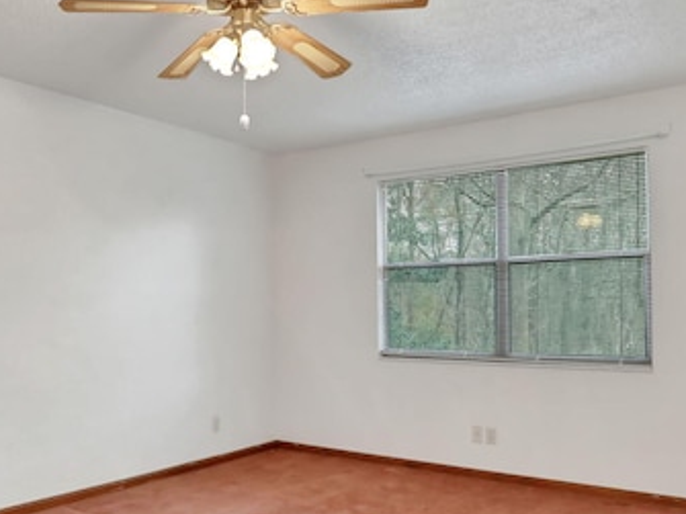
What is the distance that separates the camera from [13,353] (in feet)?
12.2

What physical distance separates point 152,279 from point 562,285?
273 centimetres

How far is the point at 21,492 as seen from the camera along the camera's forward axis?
3702 millimetres

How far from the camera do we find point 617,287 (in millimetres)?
4575

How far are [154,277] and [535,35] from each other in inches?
109

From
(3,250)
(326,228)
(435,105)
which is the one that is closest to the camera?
(3,250)

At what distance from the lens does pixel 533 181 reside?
16.1 feet

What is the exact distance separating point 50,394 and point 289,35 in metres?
2.58

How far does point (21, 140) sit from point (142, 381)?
1.75m

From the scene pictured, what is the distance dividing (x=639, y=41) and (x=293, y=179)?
2.88m

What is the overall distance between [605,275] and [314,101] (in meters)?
2.12

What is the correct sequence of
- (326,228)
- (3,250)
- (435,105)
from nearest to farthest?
(3,250) → (435,105) → (326,228)

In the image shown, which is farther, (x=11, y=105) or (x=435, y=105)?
(x=435, y=105)

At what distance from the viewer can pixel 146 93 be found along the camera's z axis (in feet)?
13.6

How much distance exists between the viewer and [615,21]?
11.1ft

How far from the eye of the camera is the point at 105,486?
419 cm

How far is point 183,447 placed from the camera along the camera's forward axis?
4.84m

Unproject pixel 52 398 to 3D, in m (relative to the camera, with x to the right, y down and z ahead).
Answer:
(-1.74, 0.84, 3.92)

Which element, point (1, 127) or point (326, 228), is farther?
point (326, 228)

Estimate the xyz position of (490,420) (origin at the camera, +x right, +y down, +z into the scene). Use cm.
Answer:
(100, 114, 489)

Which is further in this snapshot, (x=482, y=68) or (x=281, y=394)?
(x=281, y=394)

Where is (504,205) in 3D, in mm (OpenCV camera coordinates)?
(1082, -338, 4991)

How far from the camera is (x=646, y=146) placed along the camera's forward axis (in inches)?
177
